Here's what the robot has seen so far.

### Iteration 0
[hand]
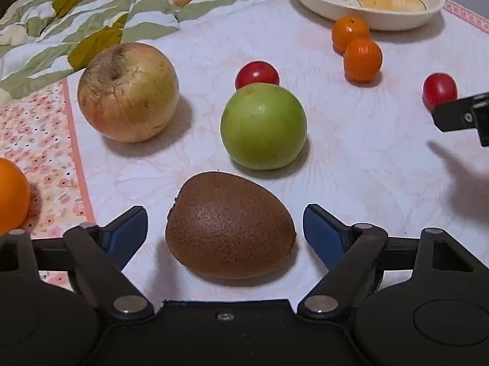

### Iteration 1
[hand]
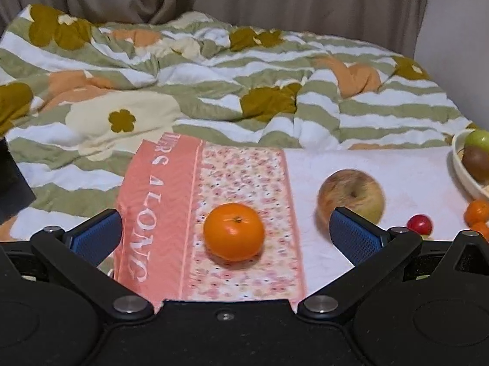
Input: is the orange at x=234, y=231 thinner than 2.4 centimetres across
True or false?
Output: false
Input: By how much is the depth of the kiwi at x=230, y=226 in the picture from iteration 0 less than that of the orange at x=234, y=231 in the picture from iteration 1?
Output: 14.2 centimetres
